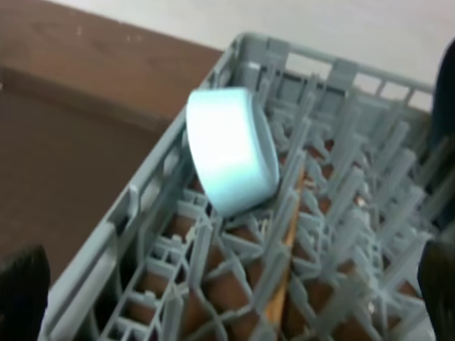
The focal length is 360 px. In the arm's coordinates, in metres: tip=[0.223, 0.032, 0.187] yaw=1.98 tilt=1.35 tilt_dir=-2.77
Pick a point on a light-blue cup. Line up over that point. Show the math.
Light-blue cup: at (232, 149)
Spot straight below the gripper: below the image
Offset right in the image ≈ 0.010 m
Offset up in the image ≈ 0.158 m
Image right, in the arm's axes = (cos(yaw), sin(yaw)) = (cos(1.98), sin(1.98)) = (-0.398, 0.917)
Image up, in the arm's axes = (-sin(yaw), cos(yaw)) = (-0.917, -0.398)
Move = offset right · image right + offset up · image up = 0.010 · (-0.398, 0.917) + 0.158 · (-0.917, -0.398) = (-0.149, -0.054) m
Target = tip + move = (0.223, 0.032) + (-0.149, -0.054) = (0.074, -0.022) m
Distance to move = √((-0.149)² + (-0.054)²) = 0.158 m
Already lined up (within 0.02 m)? 0.158 ≥ 0.02, so no
